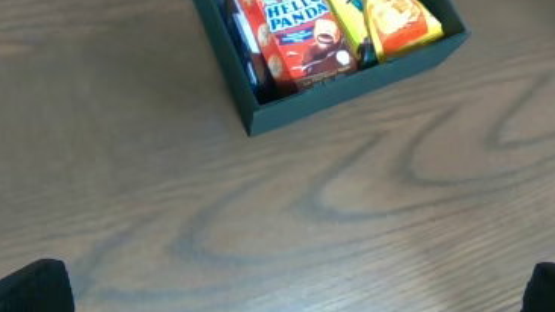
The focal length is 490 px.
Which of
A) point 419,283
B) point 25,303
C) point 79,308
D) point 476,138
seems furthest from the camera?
point 476,138

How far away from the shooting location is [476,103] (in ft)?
1.57

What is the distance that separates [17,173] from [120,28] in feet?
0.52

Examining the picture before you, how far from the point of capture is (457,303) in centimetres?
43.7

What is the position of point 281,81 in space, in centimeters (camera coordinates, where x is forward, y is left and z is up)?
(42.8, -0.4, 6.6)

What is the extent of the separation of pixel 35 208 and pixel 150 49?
17.1 cm

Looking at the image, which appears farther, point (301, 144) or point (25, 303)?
point (301, 144)

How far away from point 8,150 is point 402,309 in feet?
1.20

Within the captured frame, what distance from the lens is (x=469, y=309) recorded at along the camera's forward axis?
437 millimetres

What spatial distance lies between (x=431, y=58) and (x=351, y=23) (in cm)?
7.9

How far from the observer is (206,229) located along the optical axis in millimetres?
432

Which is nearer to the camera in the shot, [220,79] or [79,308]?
[79,308]

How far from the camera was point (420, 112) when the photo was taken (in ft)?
1.54

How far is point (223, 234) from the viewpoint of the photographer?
1.418 feet

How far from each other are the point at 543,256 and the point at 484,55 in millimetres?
202

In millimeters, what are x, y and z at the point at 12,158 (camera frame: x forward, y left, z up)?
(430, 227, -1)

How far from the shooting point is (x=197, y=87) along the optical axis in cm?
45.7

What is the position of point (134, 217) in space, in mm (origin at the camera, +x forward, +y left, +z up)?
(429, 122, -51)

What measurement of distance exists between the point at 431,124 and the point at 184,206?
0.24 m

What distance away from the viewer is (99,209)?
0.43 m

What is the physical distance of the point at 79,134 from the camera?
1.439 feet

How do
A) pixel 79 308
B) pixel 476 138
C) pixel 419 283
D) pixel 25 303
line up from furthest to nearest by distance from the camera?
pixel 476 138 → pixel 419 283 → pixel 79 308 → pixel 25 303

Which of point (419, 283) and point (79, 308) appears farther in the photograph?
point (419, 283)
